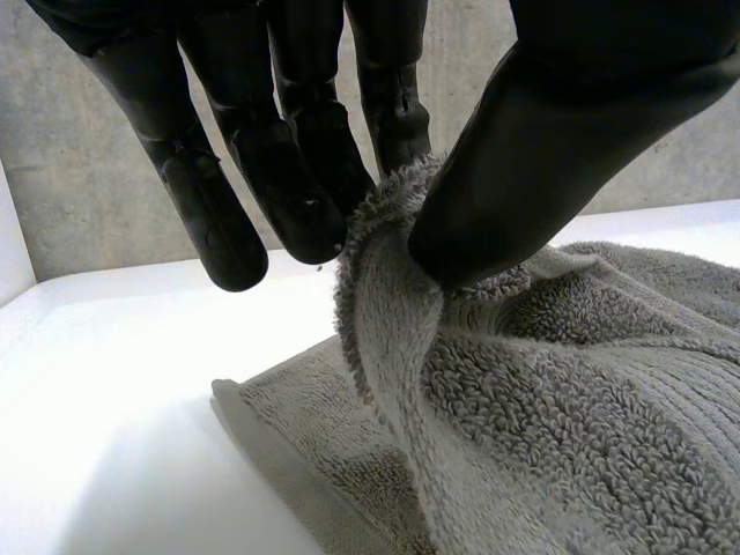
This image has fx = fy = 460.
### how much further back is the point at x=83, y=73 compared to the point at x=102, y=450
Answer in cm. Just the number.
29.6

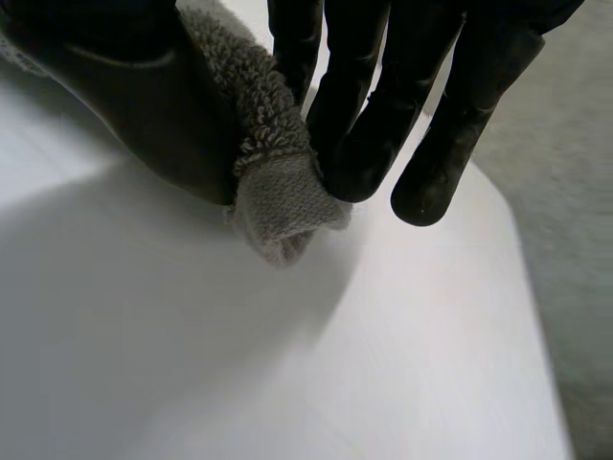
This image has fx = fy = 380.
### how much further back is the point at x=608, y=239 compared to the point at x=591, y=41
Answer in cm. Just the number.
9.2

